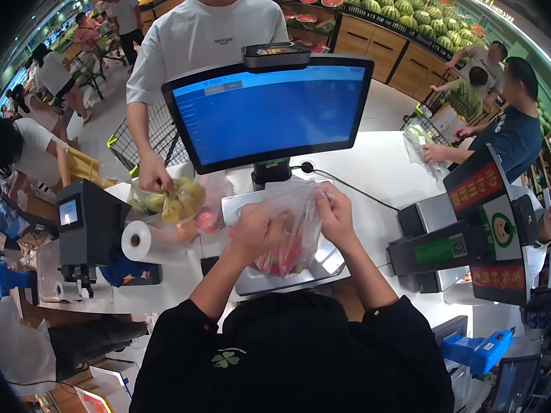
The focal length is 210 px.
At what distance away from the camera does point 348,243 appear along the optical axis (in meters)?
0.34

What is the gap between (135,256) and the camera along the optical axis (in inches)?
18.58

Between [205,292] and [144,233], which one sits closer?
[205,292]

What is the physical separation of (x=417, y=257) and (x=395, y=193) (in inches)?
13.80

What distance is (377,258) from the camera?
2.349 ft

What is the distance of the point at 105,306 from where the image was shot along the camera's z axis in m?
0.57

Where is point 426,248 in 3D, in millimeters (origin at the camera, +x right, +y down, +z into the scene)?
(436, 119, 491)

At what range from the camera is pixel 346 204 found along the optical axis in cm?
31.4

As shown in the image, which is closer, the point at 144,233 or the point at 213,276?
the point at 213,276

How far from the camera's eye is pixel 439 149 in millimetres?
727

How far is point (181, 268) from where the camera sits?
0.70 metres

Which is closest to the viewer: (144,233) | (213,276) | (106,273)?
(213,276)

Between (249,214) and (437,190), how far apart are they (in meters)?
0.97

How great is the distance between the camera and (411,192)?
0.81m

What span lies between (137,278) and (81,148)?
1.46m

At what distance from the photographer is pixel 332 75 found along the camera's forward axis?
35.4 cm

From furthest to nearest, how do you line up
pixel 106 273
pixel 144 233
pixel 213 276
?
pixel 106 273 > pixel 144 233 > pixel 213 276

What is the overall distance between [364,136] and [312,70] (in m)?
0.66

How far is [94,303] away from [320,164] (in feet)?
3.69

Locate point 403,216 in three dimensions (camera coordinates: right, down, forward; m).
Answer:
(0.522, 0.038, 0.756)

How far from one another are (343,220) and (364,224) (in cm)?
50.9

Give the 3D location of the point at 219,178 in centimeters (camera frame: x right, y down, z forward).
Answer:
(-17.3, -8.5, 63.3)
